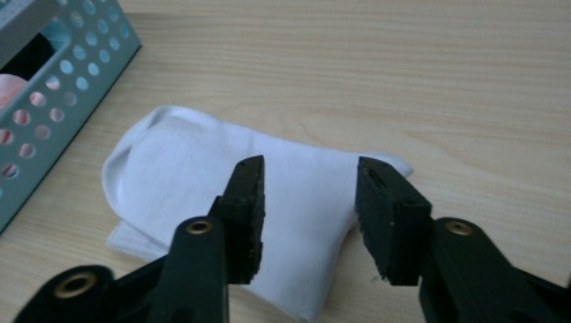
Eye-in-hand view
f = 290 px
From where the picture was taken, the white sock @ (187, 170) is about 15.9 cm away.
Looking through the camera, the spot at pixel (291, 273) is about 13.2 cm away.
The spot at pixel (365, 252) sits 15.0 cm from the camera.
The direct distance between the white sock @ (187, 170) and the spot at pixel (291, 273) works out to 7.7 cm.
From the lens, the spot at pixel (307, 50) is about 23.7 cm away.
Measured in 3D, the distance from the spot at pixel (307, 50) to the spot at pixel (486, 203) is 16.5 cm.
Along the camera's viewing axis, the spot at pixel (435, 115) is 19.0 cm out.
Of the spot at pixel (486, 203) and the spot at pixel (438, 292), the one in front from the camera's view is the spot at pixel (438, 292).
